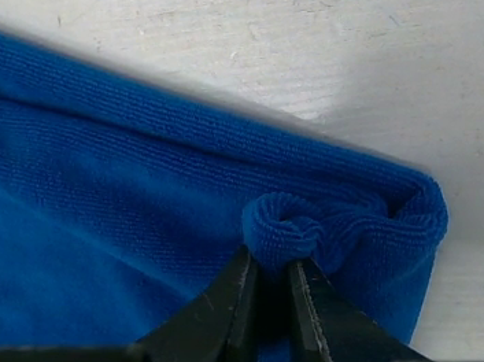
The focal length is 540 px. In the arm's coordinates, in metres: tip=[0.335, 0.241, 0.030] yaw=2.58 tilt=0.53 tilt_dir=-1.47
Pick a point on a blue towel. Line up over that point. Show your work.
Blue towel: at (77, 200)
Spot straight below the gripper: (273, 258)
Offset right in the picture ≈ -0.063 m
Offset up in the picture ≈ 0.008 m
Picture right, in the arm's axes = (cos(yaw), sin(yaw)) = (cos(2.58), sin(2.58)) = (-0.846, 0.533)
Picture up, in the arm's axes = (-sin(yaw), cos(yaw)) = (-0.533, -0.846)
Move = offset right × picture right + offset up × picture up = -0.063 × (-0.846, 0.533) + 0.008 × (-0.533, -0.846) = (0.049, -0.040) m
Target = tip + move = (0.335, 0.241) + (0.049, -0.040) = (0.384, 0.201) m
Distance to move = √(0.049² + (-0.040)²) = 0.063 m
Lined up before the move (within 0.02 m)? 0.063 ≥ 0.02, so no
